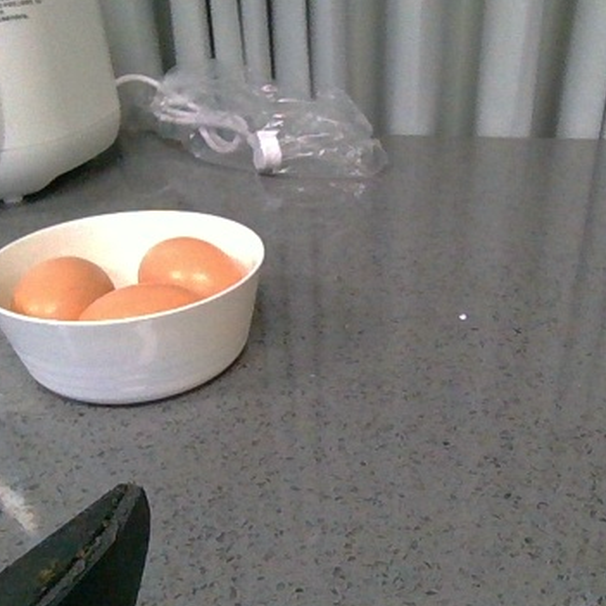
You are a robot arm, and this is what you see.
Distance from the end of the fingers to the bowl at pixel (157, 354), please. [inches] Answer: 7.3 inches.
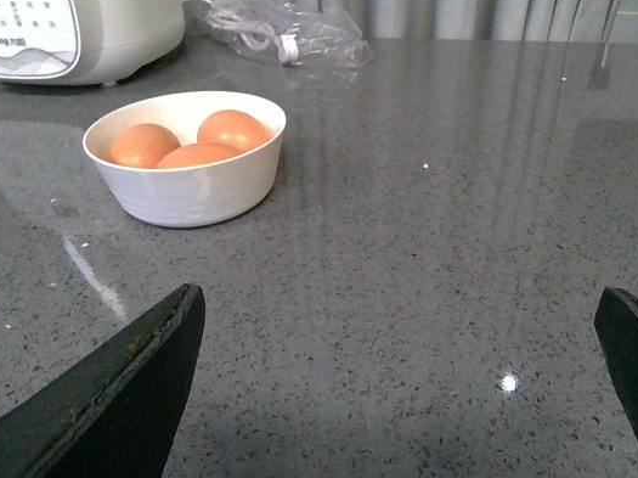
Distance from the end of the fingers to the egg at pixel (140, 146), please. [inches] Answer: 9.2 inches.
